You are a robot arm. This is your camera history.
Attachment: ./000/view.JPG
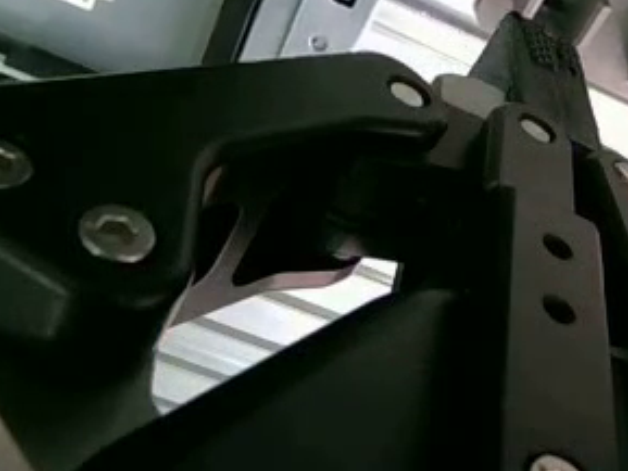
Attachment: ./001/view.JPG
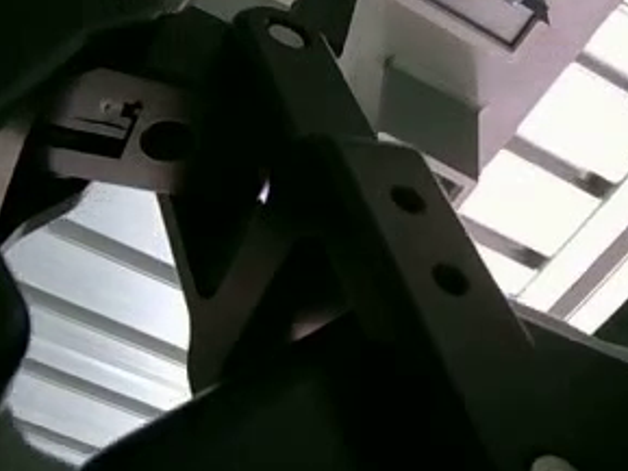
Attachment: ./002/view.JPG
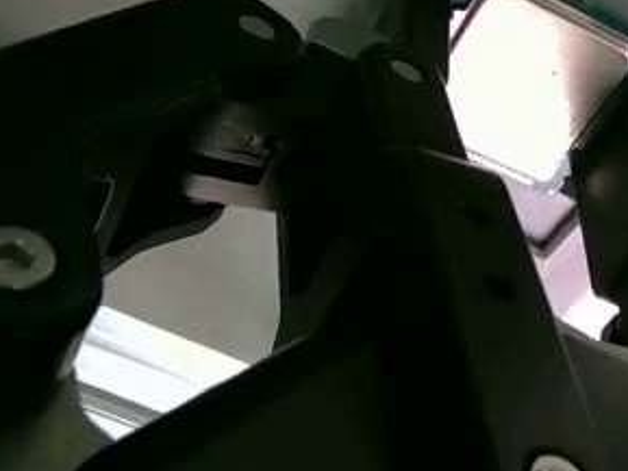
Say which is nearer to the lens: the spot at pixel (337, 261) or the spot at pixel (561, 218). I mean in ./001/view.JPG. It's the spot at pixel (337, 261).
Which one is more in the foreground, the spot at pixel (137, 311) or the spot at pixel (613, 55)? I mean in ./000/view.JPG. Going with the spot at pixel (137, 311).
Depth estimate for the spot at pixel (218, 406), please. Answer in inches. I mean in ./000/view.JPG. It's roughly 2.8 inches from the lens.
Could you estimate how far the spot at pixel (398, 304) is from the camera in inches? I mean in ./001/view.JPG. Approximately 3.1 inches.
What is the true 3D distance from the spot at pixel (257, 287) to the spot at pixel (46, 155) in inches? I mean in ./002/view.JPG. Looks like 4.7 inches.
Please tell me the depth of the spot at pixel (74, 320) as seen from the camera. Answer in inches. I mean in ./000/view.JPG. About 3.0 inches.
